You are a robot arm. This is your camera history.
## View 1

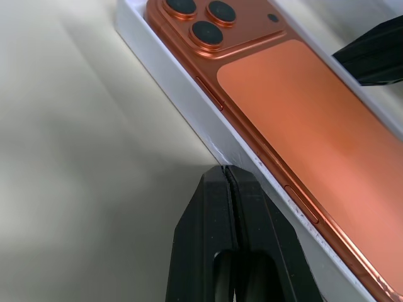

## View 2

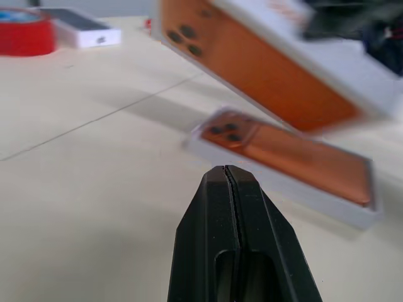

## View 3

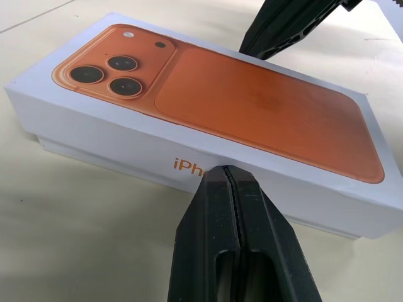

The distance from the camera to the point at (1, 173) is 0.114 metres.
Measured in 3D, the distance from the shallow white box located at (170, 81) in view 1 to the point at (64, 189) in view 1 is 0.059 metres.
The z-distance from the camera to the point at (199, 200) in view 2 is 0.073 metres.
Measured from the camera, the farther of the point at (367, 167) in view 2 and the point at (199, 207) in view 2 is the point at (367, 167) in view 2.
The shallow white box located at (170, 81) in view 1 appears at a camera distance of 0.107 metres.
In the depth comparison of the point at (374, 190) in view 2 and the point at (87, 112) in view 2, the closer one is the point at (374, 190) in view 2.
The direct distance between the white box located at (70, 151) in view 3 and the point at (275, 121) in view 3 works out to 0.098 metres.
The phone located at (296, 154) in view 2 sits 0.240 metres from the camera.
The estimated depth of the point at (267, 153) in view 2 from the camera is 0.232 metres.
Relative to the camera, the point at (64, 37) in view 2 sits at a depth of 0.441 metres.
